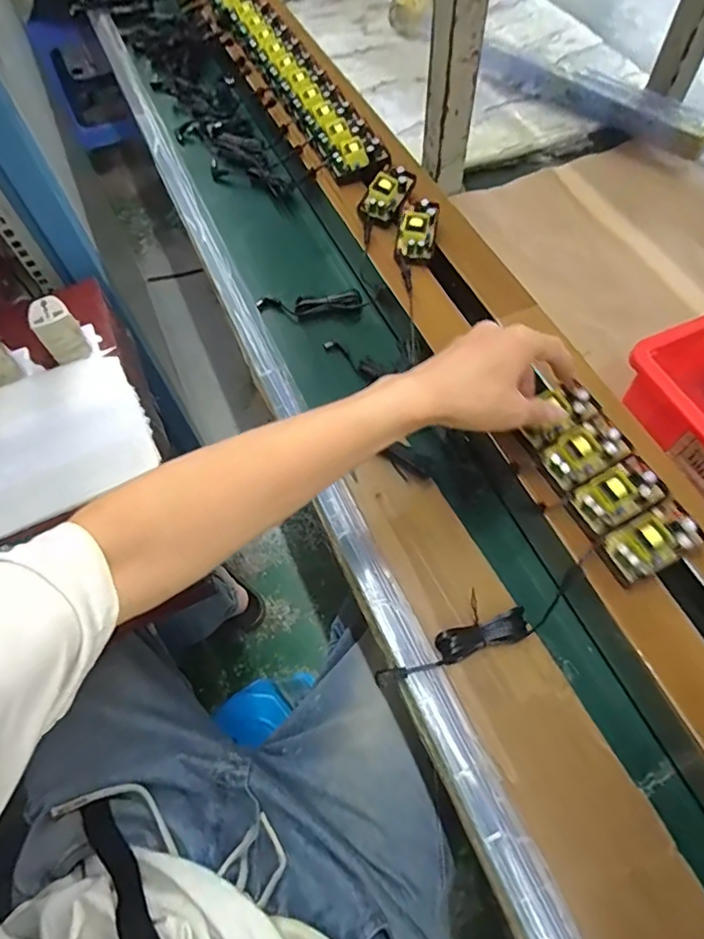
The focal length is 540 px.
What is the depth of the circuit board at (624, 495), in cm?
42.7
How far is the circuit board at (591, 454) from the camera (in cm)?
44.5
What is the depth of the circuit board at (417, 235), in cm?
57.5
